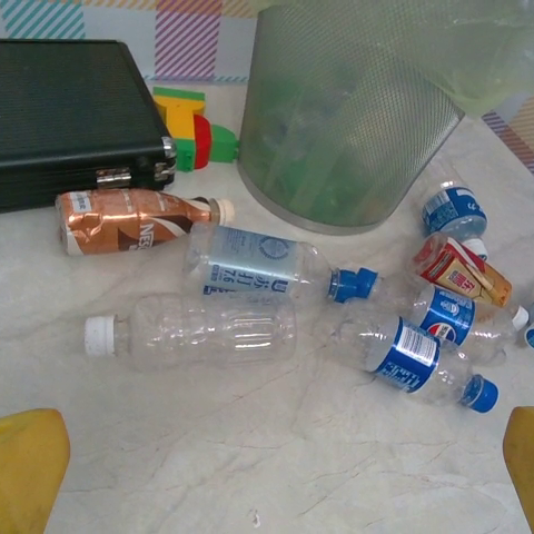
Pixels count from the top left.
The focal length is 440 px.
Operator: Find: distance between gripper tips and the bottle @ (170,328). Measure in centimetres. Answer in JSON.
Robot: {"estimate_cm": 24.9}
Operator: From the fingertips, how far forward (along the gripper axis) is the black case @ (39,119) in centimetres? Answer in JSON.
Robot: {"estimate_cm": 35.9}
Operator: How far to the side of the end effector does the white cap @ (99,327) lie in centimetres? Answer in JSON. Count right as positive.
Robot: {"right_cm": -13.5}
